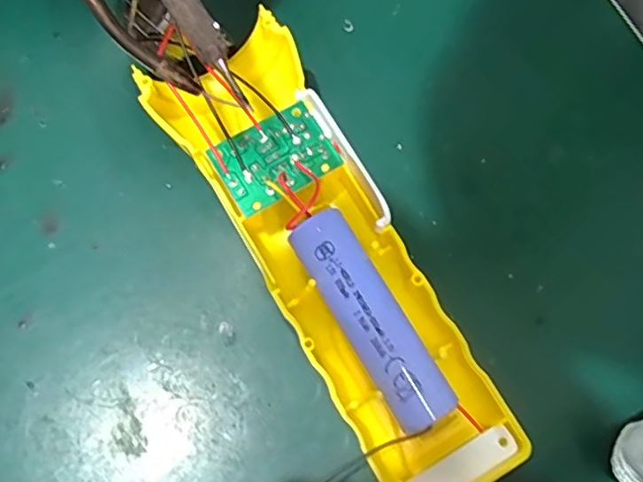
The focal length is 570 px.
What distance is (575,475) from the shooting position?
17.5cm

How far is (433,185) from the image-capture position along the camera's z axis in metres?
0.203

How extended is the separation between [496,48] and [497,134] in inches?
1.49

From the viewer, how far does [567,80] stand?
21.7 centimetres

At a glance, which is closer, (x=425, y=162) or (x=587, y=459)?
(x=587, y=459)

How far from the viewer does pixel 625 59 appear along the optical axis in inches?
8.61

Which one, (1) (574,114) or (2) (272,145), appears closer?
(2) (272,145)

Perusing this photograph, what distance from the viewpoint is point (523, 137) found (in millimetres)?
209

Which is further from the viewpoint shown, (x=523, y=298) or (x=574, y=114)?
(x=574, y=114)

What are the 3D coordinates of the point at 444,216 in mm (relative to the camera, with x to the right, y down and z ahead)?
(43, -9, 199)

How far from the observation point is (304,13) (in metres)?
0.225

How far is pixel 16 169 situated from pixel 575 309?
19.9 cm

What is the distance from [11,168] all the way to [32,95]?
30 millimetres

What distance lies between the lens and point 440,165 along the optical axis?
205 millimetres

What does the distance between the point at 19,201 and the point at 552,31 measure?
20.7 centimetres

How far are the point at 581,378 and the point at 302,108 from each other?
0.124m

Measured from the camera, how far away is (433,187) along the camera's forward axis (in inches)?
7.98

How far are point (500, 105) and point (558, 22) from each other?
44 mm

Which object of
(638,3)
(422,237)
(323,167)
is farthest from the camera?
(638,3)

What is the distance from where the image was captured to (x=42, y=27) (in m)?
0.223

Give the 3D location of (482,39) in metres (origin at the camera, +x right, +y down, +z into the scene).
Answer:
(0.062, -0.078, 0.224)

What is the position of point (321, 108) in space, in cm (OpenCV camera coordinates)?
(0.0, -4.2, 18.1)

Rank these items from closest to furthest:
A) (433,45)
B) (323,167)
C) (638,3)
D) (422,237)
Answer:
1. (323,167)
2. (422,237)
3. (433,45)
4. (638,3)
